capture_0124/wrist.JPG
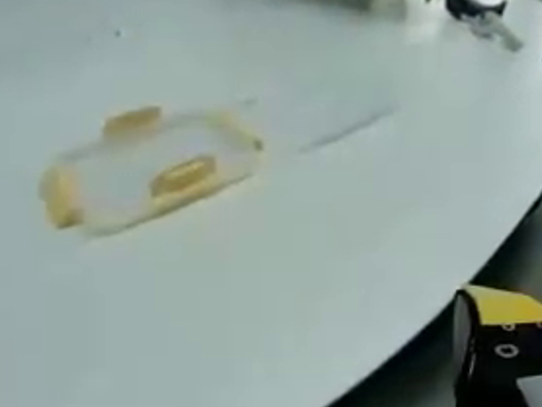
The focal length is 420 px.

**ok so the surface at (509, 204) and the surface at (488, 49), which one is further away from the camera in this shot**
The surface at (488, 49).

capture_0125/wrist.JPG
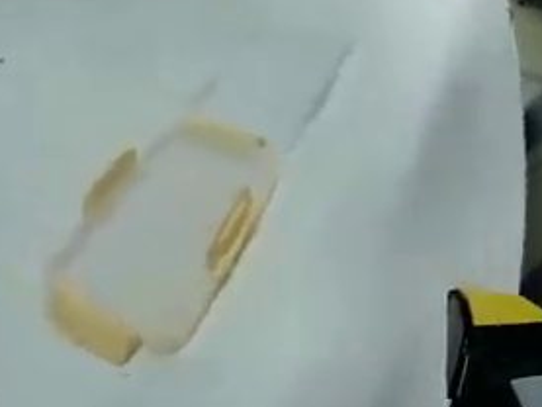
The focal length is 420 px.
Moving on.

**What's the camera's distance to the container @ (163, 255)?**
About 27.1cm.

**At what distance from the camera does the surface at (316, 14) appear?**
About 49.3cm.

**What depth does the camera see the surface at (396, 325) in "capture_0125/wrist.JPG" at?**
About 24.4cm.

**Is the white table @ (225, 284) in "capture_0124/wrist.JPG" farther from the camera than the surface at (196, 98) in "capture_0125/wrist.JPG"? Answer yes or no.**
No.

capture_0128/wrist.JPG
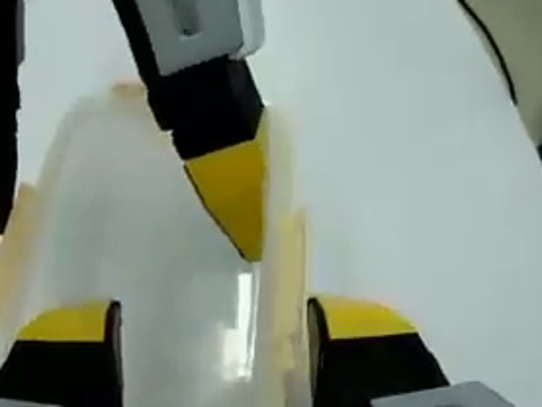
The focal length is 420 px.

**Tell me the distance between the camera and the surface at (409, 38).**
About 30.8cm.

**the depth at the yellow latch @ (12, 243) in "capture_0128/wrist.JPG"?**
About 21.9cm.

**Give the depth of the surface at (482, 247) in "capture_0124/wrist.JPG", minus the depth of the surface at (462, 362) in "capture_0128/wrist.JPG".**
13.5cm.

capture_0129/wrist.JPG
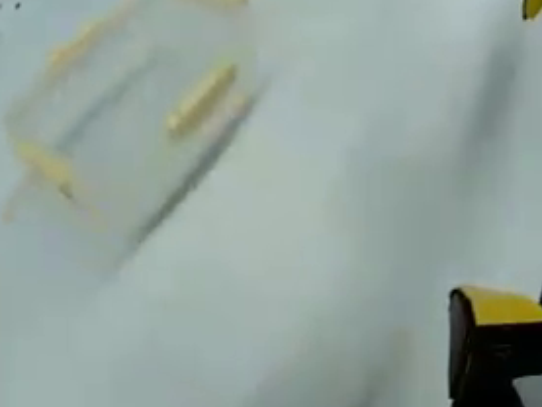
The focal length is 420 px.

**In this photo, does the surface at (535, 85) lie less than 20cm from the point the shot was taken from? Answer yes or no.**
No.

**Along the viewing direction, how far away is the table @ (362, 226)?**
About 27.1cm.

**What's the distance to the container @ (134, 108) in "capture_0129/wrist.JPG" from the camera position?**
About 31.5cm.

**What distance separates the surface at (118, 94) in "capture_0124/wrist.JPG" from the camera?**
About 45.1cm.

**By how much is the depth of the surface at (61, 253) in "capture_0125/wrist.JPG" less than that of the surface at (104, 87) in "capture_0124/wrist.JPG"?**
19.8cm.

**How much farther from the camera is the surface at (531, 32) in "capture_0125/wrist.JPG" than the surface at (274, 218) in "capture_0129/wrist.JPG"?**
185.1cm.

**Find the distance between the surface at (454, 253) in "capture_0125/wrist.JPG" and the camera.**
About 27.5cm.

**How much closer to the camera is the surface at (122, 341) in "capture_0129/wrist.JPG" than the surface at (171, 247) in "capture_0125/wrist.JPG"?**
4.0cm.

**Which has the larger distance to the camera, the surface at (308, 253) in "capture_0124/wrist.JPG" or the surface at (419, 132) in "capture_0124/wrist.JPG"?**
The surface at (419, 132) in "capture_0124/wrist.JPG".

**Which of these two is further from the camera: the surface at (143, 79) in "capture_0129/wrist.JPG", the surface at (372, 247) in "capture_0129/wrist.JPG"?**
The surface at (143, 79) in "capture_0129/wrist.JPG".

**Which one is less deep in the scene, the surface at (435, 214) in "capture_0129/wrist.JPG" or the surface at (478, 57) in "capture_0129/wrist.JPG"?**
The surface at (435, 214) in "capture_0129/wrist.JPG".

